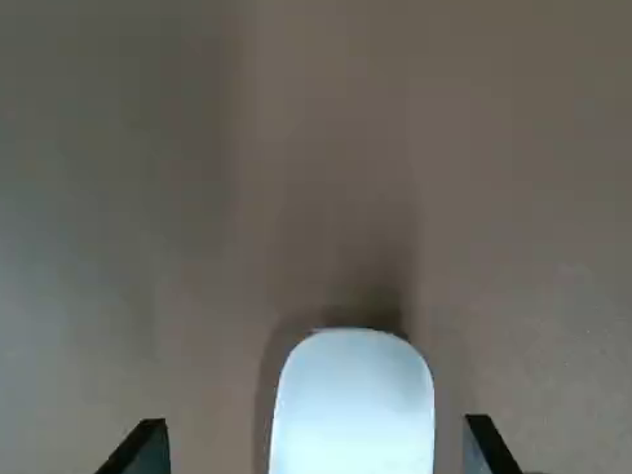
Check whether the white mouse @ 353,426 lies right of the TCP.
yep

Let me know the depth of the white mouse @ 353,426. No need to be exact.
18 centimetres

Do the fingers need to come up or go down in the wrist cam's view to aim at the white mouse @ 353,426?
down

